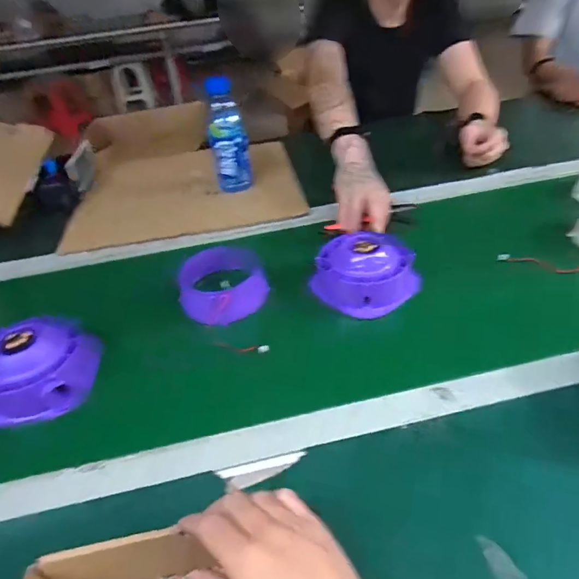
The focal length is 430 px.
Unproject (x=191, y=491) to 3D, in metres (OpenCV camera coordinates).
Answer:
(-0.095, 0.197, 0.424)

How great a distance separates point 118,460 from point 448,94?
112.4 cm

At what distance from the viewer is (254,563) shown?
261 mm

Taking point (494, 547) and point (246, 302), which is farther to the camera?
point (246, 302)

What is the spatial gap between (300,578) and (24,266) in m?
0.743

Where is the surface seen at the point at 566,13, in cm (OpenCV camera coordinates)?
(86.9, -86.6, 136.1)

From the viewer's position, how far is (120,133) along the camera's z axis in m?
1.442

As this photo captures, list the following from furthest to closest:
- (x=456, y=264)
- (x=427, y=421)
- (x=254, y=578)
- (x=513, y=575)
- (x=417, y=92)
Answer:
(x=417, y=92) > (x=456, y=264) > (x=427, y=421) > (x=513, y=575) > (x=254, y=578)

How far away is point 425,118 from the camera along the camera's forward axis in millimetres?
1159

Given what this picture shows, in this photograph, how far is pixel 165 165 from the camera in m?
0.882

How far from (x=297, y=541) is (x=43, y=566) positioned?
189mm

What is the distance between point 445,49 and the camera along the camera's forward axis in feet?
3.713

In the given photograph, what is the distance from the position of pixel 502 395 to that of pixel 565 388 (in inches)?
2.49

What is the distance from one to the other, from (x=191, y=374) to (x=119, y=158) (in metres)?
0.975

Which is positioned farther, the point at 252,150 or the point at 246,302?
the point at 252,150

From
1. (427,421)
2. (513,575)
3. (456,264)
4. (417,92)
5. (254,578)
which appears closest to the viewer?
(254,578)

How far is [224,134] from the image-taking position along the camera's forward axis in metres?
0.804

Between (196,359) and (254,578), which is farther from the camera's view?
(196,359)

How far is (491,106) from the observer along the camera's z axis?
104.6 centimetres

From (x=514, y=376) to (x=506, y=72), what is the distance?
4.778 feet

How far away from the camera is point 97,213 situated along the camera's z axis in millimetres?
829

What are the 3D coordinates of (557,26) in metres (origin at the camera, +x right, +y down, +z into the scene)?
(0.860, -0.842, 1.388)

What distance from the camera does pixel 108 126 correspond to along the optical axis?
4.705 ft
